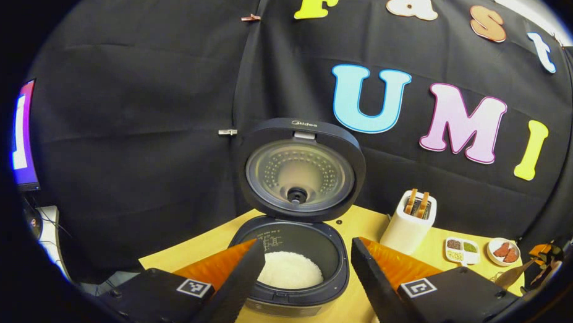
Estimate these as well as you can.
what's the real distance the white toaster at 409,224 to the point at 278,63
About 943 mm, straight-line.
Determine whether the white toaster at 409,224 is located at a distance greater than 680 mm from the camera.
No
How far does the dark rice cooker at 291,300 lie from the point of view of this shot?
I'd say 233 mm.
